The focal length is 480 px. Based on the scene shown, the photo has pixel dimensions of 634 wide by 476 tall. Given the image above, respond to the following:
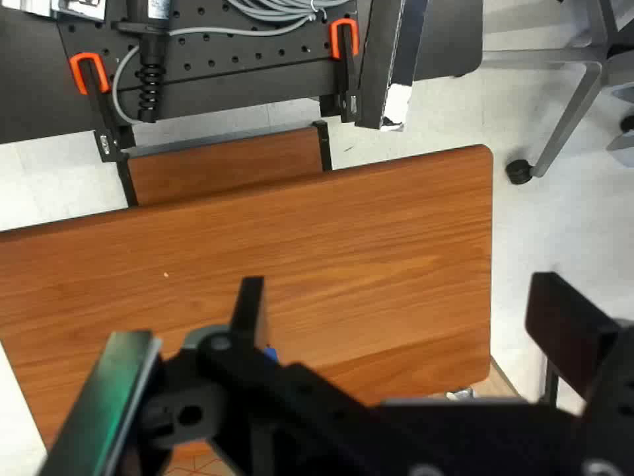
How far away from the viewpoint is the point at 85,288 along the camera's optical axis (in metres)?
0.533

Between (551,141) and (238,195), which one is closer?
(238,195)

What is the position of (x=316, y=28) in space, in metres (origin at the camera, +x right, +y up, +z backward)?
(-0.001, 0.218, -0.504)

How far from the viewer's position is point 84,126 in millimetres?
504

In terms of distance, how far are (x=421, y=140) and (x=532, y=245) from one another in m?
0.545

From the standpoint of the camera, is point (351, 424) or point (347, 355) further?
point (347, 355)

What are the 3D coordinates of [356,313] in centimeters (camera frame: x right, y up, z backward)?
(5.0, -9.6, -62.0)

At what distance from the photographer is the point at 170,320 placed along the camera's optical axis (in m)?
0.568

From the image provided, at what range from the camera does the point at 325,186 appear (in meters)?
0.553

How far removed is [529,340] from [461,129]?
32.36 inches

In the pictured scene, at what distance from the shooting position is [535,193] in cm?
150.3

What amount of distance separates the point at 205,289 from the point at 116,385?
47.7cm

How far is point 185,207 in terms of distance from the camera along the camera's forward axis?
530 mm

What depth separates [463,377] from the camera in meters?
0.694

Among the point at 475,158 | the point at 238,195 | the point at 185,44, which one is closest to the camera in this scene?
the point at 185,44

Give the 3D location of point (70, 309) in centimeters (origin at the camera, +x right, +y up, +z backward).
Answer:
(-27.3, -8.0, -53.7)

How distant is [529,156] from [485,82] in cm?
27.2

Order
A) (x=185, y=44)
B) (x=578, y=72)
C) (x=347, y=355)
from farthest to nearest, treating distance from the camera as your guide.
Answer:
(x=578, y=72), (x=347, y=355), (x=185, y=44)

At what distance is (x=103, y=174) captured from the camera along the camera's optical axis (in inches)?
47.38

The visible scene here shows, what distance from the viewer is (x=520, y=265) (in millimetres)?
1589

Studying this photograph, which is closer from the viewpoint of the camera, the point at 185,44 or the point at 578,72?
the point at 185,44

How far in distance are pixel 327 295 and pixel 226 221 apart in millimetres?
156

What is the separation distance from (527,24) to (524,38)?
0.114ft
